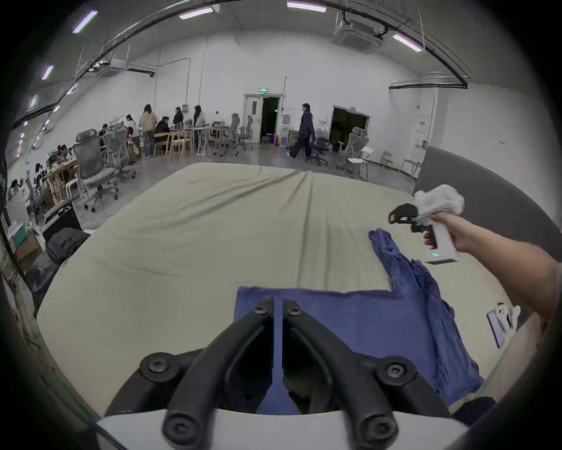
Does the surface at 156,236 lie beyond 20 cm of the camera? True or false?

True

Estimate the distance from the camera to the surface at 165,148.

The camera sees the surface at 165,148 at a depth of 403.8 cm.

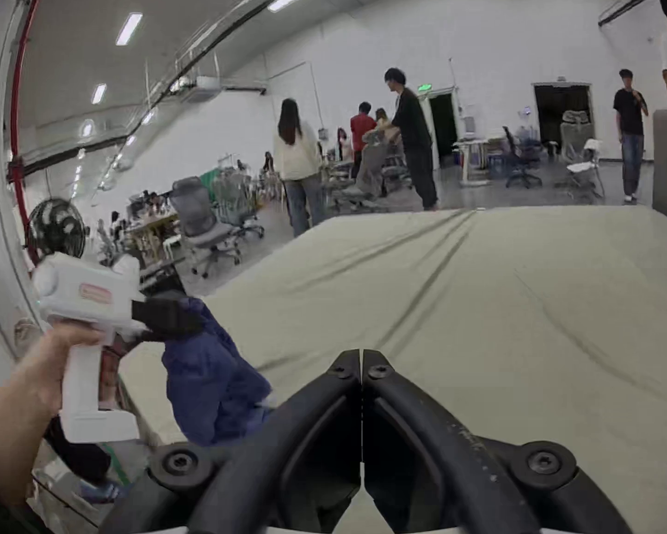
Does the surface at 563,51 lie beyond 200 cm of the camera? True or false?

True

Estimate the distance from the camera to the surface at 523,349.

The camera sees the surface at 523,349 at a depth of 40.3 cm.

